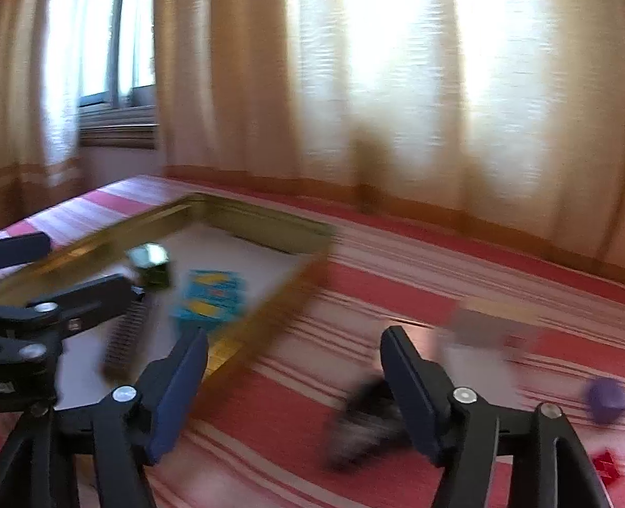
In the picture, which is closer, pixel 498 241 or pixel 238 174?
pixel 498 241

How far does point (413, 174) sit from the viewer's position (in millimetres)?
432

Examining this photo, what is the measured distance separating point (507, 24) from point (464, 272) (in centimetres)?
33.6

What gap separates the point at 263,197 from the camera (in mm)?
522

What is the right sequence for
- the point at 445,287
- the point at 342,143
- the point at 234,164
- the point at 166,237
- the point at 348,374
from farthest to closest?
the point at 234,164 > the point at 342,143 > the point at 166,237 > the point at 445,287 > the point at 348,374

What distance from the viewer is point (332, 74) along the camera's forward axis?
0.394 m

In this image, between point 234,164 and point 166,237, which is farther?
point 234,164

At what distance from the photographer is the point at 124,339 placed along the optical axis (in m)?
0.188

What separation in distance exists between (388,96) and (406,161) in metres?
0.099

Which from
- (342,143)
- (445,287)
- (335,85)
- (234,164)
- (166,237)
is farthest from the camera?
(234,164)

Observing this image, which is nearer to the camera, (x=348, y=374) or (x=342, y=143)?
(x=348, y=374)

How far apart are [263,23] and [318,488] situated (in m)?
0.539

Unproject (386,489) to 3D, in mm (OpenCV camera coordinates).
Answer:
(42, 127, 135)

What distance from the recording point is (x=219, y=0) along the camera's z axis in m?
0.386

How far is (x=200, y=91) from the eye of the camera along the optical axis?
483mm

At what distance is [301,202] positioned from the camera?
511 mm

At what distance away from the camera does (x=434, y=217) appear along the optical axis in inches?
17.61

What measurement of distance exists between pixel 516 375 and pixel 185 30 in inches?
26.30

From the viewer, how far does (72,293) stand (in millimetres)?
97

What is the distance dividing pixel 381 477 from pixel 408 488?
0.057 ft

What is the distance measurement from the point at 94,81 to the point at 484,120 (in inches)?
45.08

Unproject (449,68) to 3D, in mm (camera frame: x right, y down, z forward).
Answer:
(180, -235, 331)

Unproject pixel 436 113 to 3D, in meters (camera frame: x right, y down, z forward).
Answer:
(0.166, -0.183, 0.369)
